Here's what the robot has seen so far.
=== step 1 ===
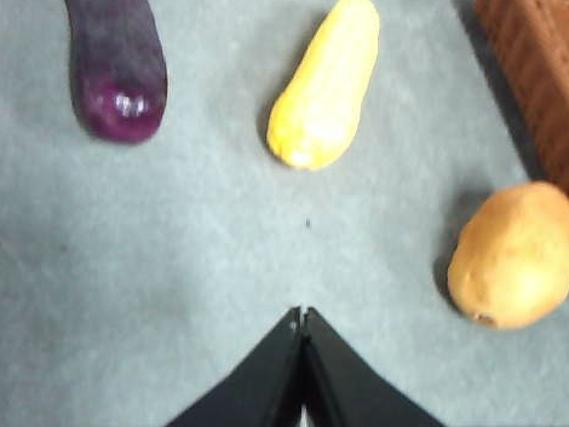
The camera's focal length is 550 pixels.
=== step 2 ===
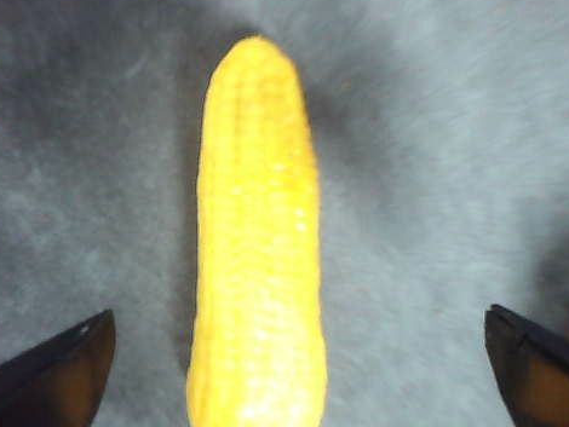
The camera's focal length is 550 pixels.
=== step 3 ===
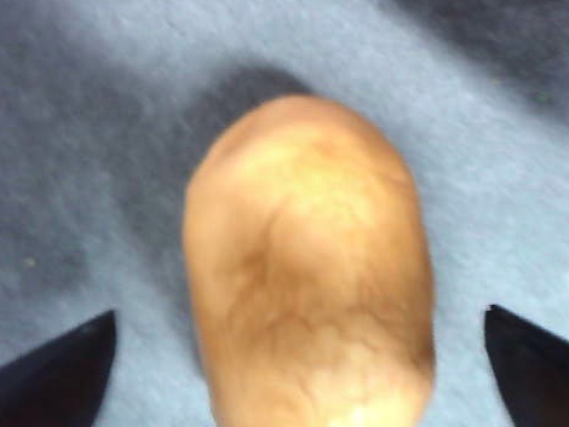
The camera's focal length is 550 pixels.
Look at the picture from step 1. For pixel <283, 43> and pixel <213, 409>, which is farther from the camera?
Pixel <283, 43>.
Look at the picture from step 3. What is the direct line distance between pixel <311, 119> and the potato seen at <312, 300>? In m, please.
About 0.038 m.
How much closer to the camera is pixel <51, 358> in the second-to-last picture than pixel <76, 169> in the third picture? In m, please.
0.048 m.
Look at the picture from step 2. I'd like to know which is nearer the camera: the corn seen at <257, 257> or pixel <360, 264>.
The corn seen at <257, 257>.
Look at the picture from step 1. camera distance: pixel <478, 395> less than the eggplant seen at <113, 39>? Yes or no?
No.
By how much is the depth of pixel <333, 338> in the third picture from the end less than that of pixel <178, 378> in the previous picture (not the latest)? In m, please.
0.093 m.
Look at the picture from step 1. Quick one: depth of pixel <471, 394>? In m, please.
About 0.288 m.
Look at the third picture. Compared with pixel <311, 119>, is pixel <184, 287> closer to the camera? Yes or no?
No.
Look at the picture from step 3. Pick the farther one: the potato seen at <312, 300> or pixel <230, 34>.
Pixel <230, 34>.
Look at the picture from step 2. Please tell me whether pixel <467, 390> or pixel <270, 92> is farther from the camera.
Pixel <467, 390>.
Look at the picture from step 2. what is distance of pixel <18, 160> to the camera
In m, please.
About 0.197 m.
